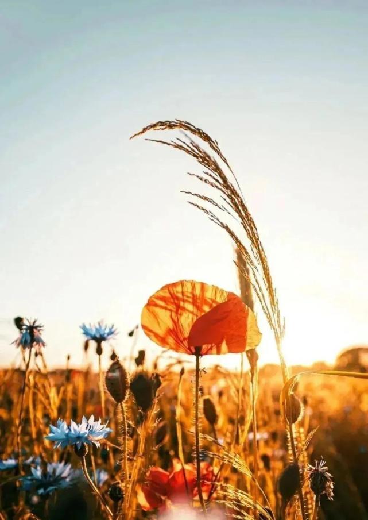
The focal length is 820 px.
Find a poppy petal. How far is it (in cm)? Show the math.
Location: (179, 312)
Edges: (148, 336), (215, 285)
Apparent span = √((215 - 148)² + (336 - 285)²) = 84 px
Actual span ≈ 4.6 cm
Depth = focal length · actual span / apparent span = 820 · 4.6 / 84 = 44.9 cm
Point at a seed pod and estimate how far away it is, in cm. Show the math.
Location: (117, 381)
Edges: (115, 360), (120, 402)
Apparent span = √((120 - 115)² + (402 - 360)²) = 42 px
Actual span ≈ 2.4 cm
Depth = focal length · actual span / apparent span = 820 · 2.4 / 42 = 46.9 cm
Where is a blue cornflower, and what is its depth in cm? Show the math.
Location: (78, 432)
Edges: (45, 437), (111, 430)
Apparent span = √((111 - 45)² + (437 - 430)²) = 66 px
Actual span ≈ 3.7 cm
Depth = focal length · actual span / apparent span = 820 · 3.7 / 66 = 46.0 cm
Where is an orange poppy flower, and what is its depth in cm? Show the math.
Location: (200, 320)
Edges: (142, 311), (258, 330)
Apparent span = √((258 - 142)² + (330 - 311)²) = 118 px
Actual span ≈ 6.5 cm
Depth = focal length · actual span / apparent span = 820 · 6.5 / 118 = 45.2 cm
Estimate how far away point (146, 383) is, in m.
0.45
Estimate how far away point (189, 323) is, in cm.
45.4
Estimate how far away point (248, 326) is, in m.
0.44
